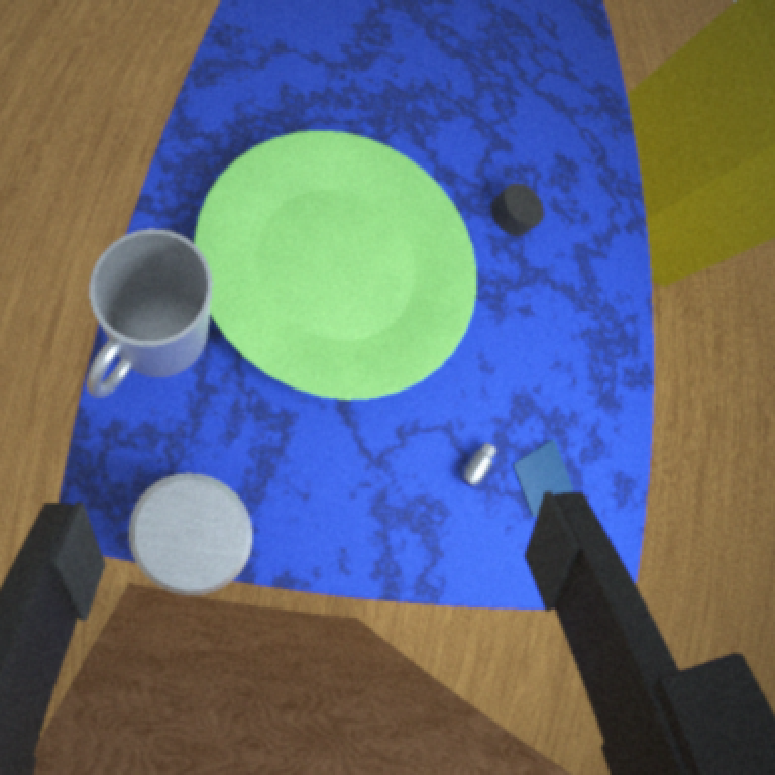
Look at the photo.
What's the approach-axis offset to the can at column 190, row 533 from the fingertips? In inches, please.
5.6
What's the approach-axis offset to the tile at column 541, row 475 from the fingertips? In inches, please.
11.5
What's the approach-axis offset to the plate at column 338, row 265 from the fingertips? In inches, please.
14.9
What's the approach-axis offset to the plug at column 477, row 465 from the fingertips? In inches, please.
10.8
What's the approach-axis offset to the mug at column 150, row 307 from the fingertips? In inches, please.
12.7
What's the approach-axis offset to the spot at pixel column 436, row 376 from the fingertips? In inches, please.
13.2
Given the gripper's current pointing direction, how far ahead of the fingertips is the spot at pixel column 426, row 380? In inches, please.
13.1
